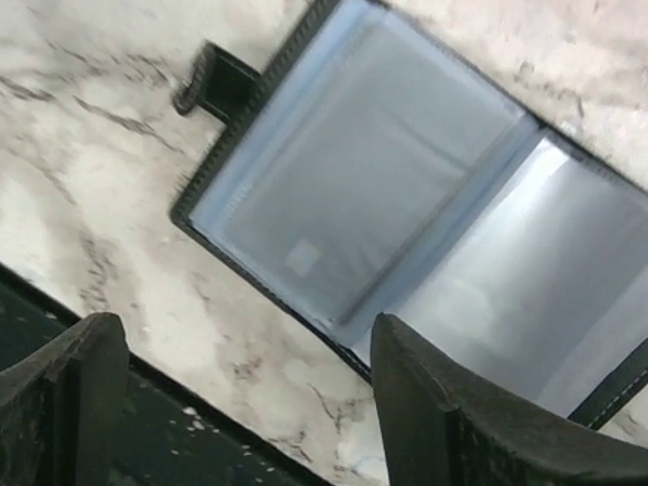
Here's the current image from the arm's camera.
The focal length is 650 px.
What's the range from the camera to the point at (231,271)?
23.7 cm
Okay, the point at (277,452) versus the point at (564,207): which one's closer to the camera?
The point at (564,207)
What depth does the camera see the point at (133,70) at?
23.0 cm
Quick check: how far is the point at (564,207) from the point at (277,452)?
13.6 cm
